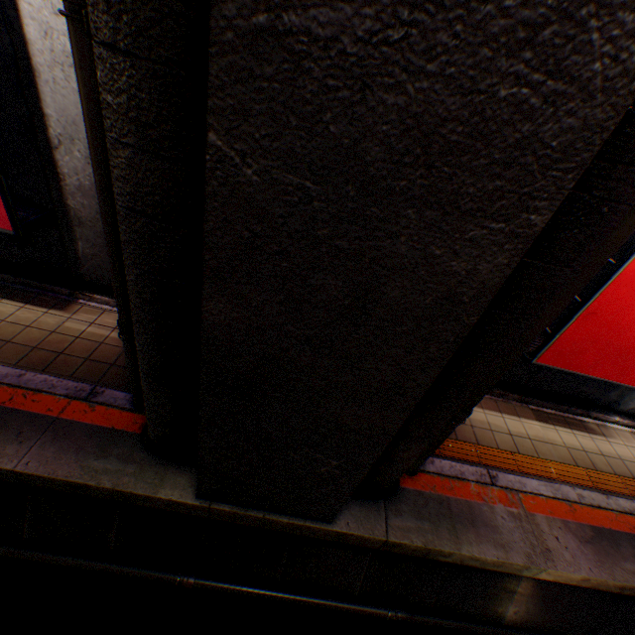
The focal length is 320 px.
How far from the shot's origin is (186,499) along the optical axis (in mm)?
3398

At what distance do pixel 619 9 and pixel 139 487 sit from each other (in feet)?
15.2

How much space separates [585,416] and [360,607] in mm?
5308

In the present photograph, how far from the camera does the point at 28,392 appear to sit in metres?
3.86

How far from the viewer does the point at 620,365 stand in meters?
4.51

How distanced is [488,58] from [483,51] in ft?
0.09

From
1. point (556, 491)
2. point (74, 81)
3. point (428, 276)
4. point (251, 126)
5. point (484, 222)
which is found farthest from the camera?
point (556, 491)

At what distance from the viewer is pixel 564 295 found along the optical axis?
97.4 inches

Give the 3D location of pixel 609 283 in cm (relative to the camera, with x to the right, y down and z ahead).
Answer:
(346, -41, 376)

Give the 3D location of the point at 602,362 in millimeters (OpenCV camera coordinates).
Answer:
(4043, 640, 4500)

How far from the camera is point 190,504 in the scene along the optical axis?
3.43 m

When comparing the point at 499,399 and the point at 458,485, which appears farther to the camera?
the point at 499,399

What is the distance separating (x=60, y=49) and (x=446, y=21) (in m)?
4.33

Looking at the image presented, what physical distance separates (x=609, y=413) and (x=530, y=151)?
23.6 ft

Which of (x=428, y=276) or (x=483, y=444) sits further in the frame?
(x=483, y=444)

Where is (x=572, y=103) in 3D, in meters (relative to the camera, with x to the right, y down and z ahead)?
(0.93, -0.77, 1.15)

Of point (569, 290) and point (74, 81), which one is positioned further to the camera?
point (74, 81)

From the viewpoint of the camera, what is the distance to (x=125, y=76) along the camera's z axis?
1.54 metres

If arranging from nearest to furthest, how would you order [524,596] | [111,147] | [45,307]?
[111,147]
[524,596]
[45,307]

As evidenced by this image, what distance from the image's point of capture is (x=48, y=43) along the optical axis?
334 cm

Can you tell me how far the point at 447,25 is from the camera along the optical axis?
3.45ft

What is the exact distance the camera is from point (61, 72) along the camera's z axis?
348 cm

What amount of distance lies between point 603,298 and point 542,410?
2.88m
